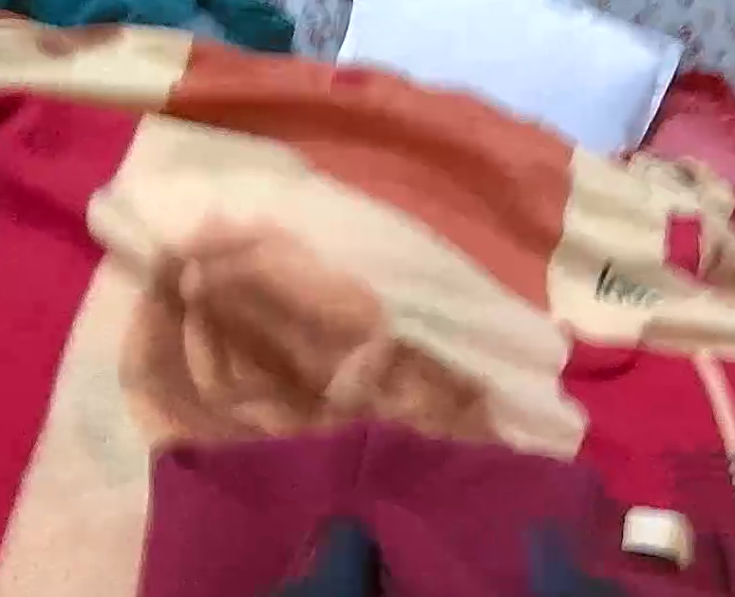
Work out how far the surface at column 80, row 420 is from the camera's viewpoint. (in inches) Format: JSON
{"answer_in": 6.6}
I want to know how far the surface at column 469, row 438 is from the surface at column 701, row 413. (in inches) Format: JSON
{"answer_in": 7.5}
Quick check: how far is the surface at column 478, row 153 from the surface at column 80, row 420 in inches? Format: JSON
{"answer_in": 10.3}
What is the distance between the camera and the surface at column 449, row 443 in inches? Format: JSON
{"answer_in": 7.5}
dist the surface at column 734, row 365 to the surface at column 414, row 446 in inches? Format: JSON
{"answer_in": 11.5}
